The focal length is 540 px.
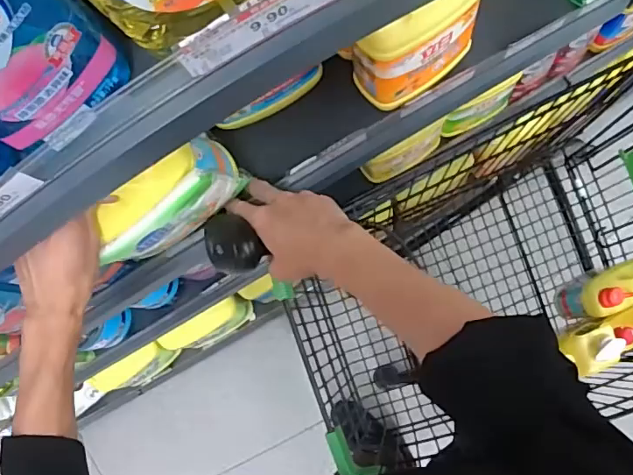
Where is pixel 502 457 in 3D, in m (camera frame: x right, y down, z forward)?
(0.125, 0.150, 0.330)

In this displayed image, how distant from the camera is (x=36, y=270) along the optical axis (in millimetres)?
394

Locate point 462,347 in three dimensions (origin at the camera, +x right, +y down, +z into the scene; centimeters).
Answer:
(10.1, 7.6, 35.9)

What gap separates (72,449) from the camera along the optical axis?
1.325ft

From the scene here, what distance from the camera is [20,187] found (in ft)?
1.019

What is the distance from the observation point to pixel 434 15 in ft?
1.503

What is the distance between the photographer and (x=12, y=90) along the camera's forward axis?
0.807 ft

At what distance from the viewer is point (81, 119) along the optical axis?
0.305 metres

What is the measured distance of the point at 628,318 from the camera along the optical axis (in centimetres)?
77.4

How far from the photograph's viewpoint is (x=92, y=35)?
0.889 ft

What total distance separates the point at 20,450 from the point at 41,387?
0.059m

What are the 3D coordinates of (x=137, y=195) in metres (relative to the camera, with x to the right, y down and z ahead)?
(-0.155, -0.035, 0.449)

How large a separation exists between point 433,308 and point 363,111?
0.462 m

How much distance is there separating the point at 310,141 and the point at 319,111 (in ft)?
0.142

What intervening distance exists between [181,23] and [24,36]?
0.407 ft

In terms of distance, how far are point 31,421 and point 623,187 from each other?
0.976 meters

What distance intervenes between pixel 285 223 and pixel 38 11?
32.5 cm

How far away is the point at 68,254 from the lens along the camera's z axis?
1.313 ft
